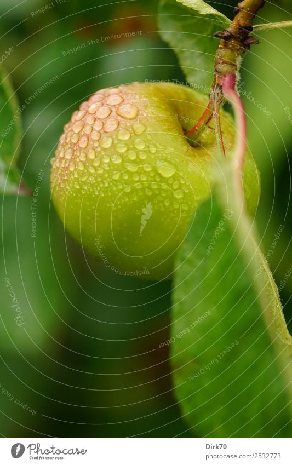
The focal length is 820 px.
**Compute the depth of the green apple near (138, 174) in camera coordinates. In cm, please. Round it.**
24 cm

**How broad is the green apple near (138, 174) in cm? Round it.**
6 cm

